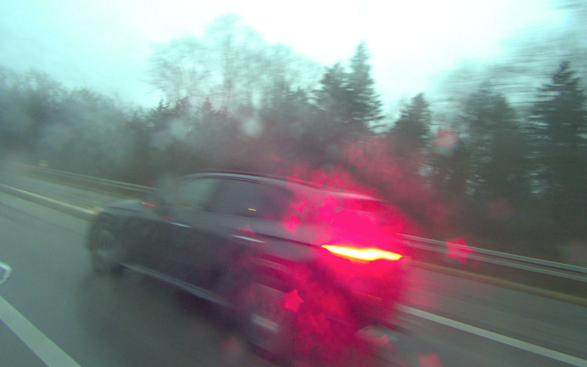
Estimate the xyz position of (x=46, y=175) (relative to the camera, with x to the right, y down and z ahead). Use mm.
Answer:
(-18349, -1177, 22234)

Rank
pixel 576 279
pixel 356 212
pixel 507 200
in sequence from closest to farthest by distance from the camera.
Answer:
pixel 356 212, pixel 576 279, pixel 507 200

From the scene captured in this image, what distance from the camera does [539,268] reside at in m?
7.19

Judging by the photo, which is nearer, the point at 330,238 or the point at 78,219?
the point at 330,238

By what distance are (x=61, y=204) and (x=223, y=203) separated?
10405mm

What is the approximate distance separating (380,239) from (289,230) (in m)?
0.77

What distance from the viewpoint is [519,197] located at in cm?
2297

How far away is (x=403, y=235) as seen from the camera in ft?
7.57

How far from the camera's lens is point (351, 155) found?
3581 cm

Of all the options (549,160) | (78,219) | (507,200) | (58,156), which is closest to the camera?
(78,219)

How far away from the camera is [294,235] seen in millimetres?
2793

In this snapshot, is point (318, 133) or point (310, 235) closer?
point (310, 235)

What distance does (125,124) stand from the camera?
29.3 metres

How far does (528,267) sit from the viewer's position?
7.28 meters

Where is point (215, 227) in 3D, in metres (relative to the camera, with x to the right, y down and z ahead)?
(-0.83, 0.36, 3.16)

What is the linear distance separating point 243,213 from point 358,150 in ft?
110

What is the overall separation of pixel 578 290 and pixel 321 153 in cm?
5864

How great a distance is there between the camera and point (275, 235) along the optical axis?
294 cm

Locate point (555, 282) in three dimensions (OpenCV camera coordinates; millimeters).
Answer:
(9065, 3029, 10485)

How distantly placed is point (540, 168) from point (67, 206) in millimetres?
21526

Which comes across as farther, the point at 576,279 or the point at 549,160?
the point at 549,160

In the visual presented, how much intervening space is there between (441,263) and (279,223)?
37.9 feet

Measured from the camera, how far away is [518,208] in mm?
20319
